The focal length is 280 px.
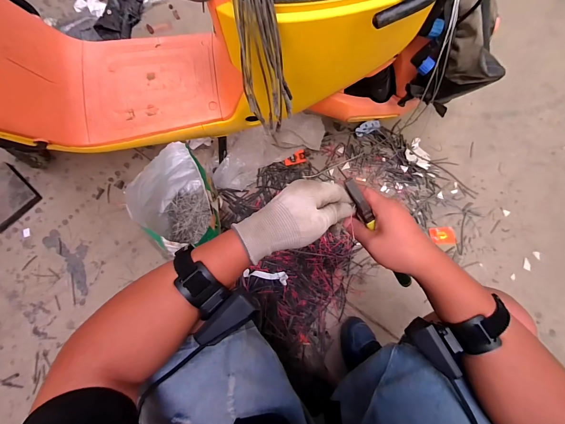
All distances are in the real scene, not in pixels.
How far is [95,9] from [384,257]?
1435mm

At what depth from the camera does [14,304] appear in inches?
30.84

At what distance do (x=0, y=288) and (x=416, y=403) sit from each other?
1.065 m

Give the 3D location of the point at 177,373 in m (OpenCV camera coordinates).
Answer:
(-0.122, 0.188, 0.328)

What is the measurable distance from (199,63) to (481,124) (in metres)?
0.994

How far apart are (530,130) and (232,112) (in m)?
1.101

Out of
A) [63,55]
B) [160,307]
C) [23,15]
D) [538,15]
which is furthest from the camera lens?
[538,15]

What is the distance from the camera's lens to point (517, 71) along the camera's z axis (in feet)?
3.792

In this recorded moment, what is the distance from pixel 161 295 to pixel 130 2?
131.5 cm

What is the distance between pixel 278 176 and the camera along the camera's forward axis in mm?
930

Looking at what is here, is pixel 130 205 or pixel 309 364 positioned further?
pixel 309 364

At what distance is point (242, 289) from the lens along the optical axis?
81.9cm

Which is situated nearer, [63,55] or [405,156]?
[63,55]

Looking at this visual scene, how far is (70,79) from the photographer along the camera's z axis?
0.679 metres

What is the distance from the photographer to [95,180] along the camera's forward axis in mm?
907

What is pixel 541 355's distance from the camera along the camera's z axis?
0.308m

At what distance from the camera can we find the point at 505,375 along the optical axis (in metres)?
0.300

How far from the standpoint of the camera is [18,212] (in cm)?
85.6

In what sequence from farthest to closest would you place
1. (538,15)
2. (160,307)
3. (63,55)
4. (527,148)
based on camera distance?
1. (538,15)
2. (527,148)
3. (63,55)
4. (160,307)

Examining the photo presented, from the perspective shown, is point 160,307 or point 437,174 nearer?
point 160,307

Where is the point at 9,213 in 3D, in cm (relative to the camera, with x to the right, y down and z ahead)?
(-82.9, 0.5, 85.7)

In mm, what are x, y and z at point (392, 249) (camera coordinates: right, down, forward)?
(130, 44, 335)

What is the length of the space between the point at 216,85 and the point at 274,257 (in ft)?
1.623
